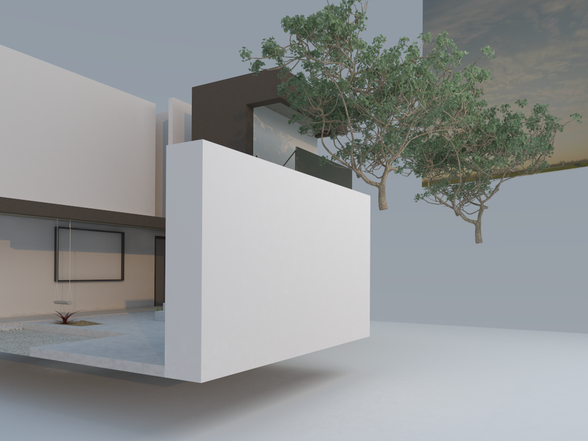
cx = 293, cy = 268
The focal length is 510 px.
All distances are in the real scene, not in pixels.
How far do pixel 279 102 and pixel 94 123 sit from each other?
186 inches

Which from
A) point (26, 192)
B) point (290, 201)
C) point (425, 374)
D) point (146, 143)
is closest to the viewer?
point (290, 201)

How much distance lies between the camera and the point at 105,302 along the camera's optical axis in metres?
13.1

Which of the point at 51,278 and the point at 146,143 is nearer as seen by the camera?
the point at 51,278

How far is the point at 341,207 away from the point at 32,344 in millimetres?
4947

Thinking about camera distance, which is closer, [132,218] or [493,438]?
[493,438]

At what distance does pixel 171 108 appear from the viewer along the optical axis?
14.0 m

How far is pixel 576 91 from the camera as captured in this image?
18.3m

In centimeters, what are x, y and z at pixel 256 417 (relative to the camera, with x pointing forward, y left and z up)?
(599, 44, -176)

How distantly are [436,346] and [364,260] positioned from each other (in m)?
4.48

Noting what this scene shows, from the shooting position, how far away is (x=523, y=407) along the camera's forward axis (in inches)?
255

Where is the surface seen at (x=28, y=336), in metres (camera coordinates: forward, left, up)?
(8.17, 4.27, -1.10)

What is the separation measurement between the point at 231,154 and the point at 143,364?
7.83 ft

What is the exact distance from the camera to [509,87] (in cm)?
2012

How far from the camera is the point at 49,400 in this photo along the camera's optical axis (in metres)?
6.69

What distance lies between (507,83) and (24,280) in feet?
61.1

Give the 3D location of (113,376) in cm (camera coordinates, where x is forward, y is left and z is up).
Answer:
(818, 291, -175)

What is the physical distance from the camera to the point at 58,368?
29.1 ft

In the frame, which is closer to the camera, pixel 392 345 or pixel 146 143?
pixel 392 345

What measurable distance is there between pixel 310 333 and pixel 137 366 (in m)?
2.34

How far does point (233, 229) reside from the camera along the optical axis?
533 cm

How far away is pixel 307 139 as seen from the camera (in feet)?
48.9

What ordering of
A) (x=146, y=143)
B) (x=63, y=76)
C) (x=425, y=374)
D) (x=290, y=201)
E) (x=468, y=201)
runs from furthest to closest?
(x=468, y=201) → (x=146, y=143) → (x=63, y=76) → (x=425, y=374) → (x=290, y=201)
